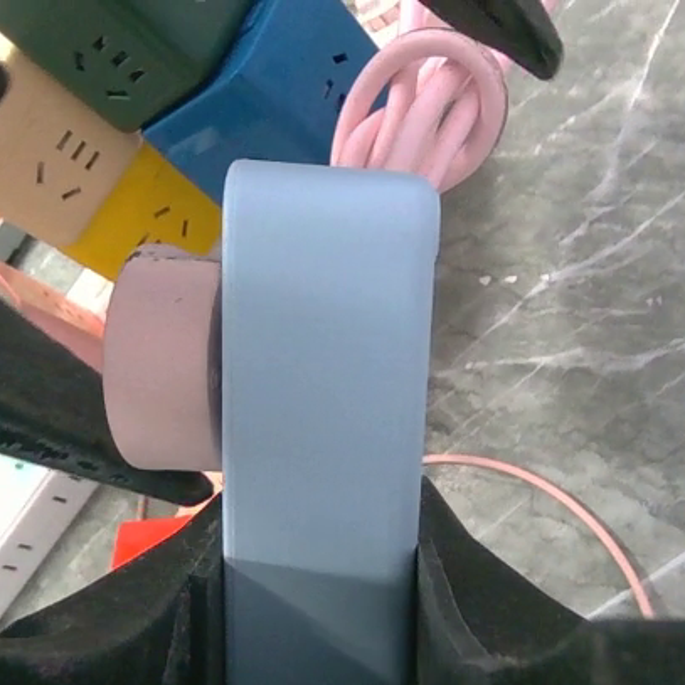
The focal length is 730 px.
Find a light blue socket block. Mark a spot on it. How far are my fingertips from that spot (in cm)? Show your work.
Where the fingertips would meet: pixel (331, 492), depth ≈ 14.9 cm
Light blue socket block: pixel (323, 335), depth ≈ 9.3 cm
Forward = object depth - fingertip depth = 9.3 - 14.9 = -5.6 cm
Right of the fingertips ≈ 0.1 cm
Down from the fingertips ≈ -2.7 cm
Total distance = sqrt(forward^2 + right^2 + down^2) = sqrt((-5.6)^2 + 0.1^2 + (-2.7)^2) = 6.2 cm
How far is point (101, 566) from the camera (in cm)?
34.1
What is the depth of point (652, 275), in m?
0.249
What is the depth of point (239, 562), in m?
0.099
